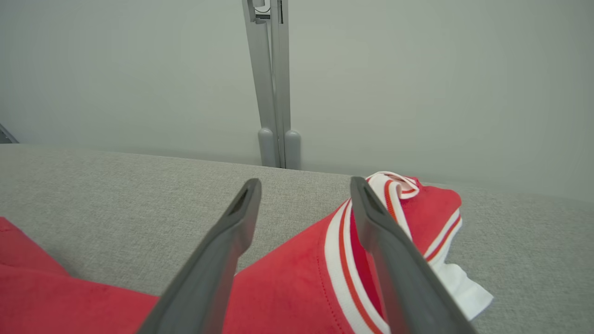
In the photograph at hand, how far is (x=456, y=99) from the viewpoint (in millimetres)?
435

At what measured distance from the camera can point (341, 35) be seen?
1.306 ft

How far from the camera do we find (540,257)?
0.20m

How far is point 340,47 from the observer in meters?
0.41

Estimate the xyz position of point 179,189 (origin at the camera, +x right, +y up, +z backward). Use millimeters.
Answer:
(-135, -27, -261)

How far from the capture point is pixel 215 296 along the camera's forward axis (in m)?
0.06

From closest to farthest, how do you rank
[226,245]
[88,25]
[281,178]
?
[226,245] → [281,178] → [88,25]

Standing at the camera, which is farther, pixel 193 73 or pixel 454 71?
pixel 193 73

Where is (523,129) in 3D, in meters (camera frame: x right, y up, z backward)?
(0.459, 0.075, -0.447)

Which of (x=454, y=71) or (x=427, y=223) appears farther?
(x=454, y=71)

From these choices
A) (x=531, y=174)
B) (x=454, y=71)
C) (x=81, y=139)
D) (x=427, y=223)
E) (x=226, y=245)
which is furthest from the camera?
(x=81, y=139)

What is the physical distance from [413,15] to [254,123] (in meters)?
0.38

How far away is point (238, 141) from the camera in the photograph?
612mm

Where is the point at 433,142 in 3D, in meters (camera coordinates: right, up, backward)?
(0.306, 0.053, -0.507)

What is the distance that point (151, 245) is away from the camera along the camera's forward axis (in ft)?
0.68

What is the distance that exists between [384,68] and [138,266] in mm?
461

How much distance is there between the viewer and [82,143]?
0.73m

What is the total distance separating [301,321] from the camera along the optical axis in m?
0.12

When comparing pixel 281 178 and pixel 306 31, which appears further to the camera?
pixel 306 31

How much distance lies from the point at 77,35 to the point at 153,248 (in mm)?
576

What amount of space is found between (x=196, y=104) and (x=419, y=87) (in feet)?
1.61

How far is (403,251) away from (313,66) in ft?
1.43

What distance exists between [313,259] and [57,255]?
9.28 inches
